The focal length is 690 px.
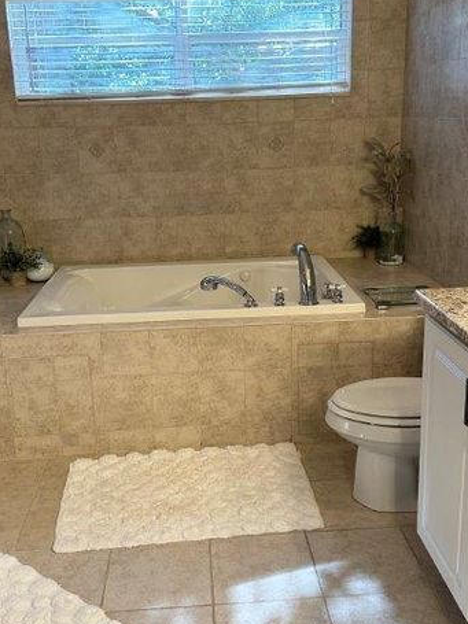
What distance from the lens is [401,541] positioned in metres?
2.30

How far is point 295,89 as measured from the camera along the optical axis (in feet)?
12.3

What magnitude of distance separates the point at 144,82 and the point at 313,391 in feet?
6.33

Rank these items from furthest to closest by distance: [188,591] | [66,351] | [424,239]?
[424,239] > [66,351] > [188,591]

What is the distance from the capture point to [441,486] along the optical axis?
182 centimetres

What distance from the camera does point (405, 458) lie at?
2412mm

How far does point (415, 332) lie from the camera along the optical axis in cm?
290

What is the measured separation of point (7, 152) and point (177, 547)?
240cm

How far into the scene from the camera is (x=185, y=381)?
9.40 ft

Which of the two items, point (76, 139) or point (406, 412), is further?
point (76, 139)

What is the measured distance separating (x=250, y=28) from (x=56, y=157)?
49.1 inches

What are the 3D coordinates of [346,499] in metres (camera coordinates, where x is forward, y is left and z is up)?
(2.53, -0.41, -0.68)

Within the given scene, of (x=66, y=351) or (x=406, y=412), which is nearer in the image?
(x=406, y=412)

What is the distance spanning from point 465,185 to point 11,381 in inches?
82.6

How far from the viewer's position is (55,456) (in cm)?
290

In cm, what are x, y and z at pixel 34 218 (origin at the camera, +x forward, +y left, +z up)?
(381, 110, 52)

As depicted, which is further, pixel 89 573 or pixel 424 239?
pixel 424 239

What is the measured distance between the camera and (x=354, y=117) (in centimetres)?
380

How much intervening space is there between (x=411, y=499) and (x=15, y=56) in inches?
115

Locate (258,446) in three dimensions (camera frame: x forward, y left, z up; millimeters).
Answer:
(2925, -104, -566)

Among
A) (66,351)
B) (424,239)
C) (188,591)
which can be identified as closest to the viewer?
(188,591)

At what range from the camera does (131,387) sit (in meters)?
2.85

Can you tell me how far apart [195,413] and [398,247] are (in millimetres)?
1618
